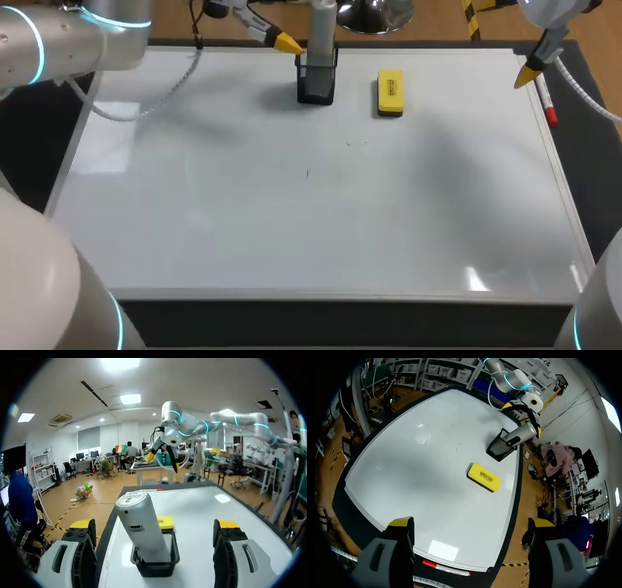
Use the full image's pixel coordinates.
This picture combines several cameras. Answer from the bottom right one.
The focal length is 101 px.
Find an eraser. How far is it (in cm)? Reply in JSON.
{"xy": [483, 477], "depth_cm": 31.2}
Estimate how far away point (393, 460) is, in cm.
24.1
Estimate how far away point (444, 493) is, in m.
0.270
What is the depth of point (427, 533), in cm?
21.0
